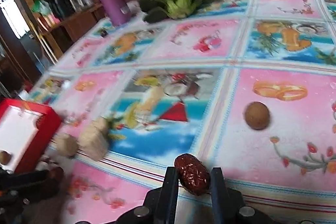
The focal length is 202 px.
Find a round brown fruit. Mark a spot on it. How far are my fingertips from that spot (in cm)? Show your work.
Where the fingertips would meet: pixel (195, 176), depth ~ 12.9 cm
Round brown fruit: pixel (256, 116), depth ~ 14.8 cm
Ahead = object depth - fingertip depth = 14.8 - 12.9 = 1.9 cm
Right of the fingertips ~ 4.7 cm
Down from the fingertips ~ -4.0 cm
Straight-line distance = sqrt(ahead**2 + right**2 + down**2) = sqrt(1.9**2 + 4.7**2 + (-4.0)**2) = 6.5 cm
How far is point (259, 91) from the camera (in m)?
0.187
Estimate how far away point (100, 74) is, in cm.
30.3
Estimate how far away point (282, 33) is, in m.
0.248
